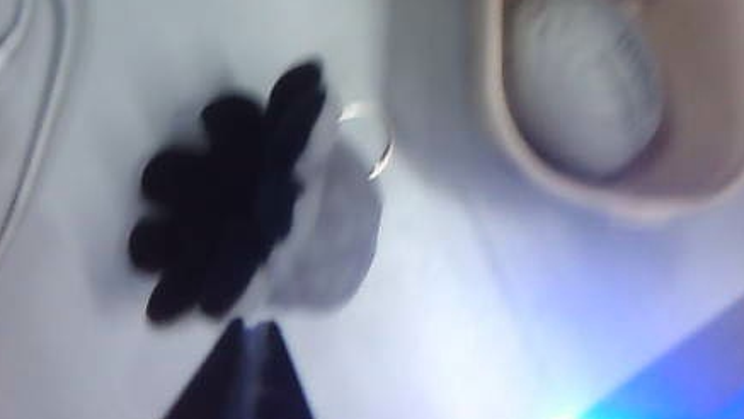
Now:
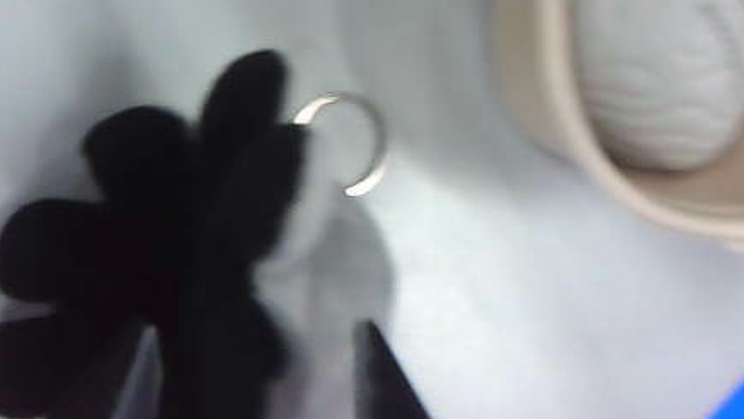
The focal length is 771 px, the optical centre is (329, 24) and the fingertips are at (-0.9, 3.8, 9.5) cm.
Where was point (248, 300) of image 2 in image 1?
[287, 182]
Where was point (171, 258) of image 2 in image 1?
[247, 183]
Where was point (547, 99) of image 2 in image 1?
[485, 105]
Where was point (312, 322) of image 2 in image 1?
[327, 202]
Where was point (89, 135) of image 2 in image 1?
[204, 110]
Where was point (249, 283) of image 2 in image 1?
[287, 173]
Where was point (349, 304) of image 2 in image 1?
[350, 202]
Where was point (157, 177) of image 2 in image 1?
[244, 133]
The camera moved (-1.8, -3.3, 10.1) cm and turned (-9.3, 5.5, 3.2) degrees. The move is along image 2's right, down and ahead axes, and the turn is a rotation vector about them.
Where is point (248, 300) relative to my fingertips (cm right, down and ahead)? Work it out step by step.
In image 1: (287, 182)
Lens distortion: small
Corrected for the turn = (287, 182) rotated by (9.3, -5.5, -3.2) degrees = (219, 60)
Shift in y = 60 − 300 = -240 px
Pixels from centre = 60 − 24 = 36 px
Depth = (focal length × move down − pixels from centre × move ahead) ÷ shift = (771 × (-3.3) − 36 × 10.1) ÷ (-240) = (-2544.3 − 363.6) ÷ (-240) = -2907.9 ÷ (-240) = 12.1 cm
Right of the camera = (x − centre x) × depth ÷ focal length = (248 − 329) × 12.1 ÷ 771 = -1.3 cm
Down from the camera = (y − centre y) × depth ÷ focal length = (300 − 24) × 12.1 ÷ 771 = 4.3 cm
Offset = (right, down, depth) − fingertips = (-1.3, 4.3, 12.1) − (-0.9, 3.8, 9.5) = (-0.4, 0.5, 2.6) cm
Would closing now pinch that exact spot? no
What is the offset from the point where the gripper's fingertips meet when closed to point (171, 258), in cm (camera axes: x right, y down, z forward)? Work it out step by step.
In image 1: (247, 183)
Lens distortion: small
Corrected for the turn = (247, 183) rotated by (9.3, -5.5, -3.2) degrees = (179, 63)
Shift in y = 63 − 258 = -195 px
Pixels from centre = 63 − 24 = 39 px
Depth = (focal length × move down − pixels from centre × move ahead) ÷ shift = (771 × (-3.3) − 39 × 10.1) ÷ (-195) = (-2544.3 − 393.9) ÷ (-195) = -2938.2 ÷ (-195) = 15.1 cm
Right of the camera = (x − centre x) × depth ÷ focal length = (171 − 329) × 15.1 ÷ 771 = -3.1 cm
Down from the camera = (y − centre y) × depth ÷ focal length = (258 − 24) × 15.1 ÷ 771 = 4.6 cm
Offset = (right, down, depth) − fingertips = (-3.1, 4.6, 15.1) − (-0.9, 3.8, 9.5) = (-2.2, 0.8, 5.6) cm
Would closing now pinch that exact spot? no
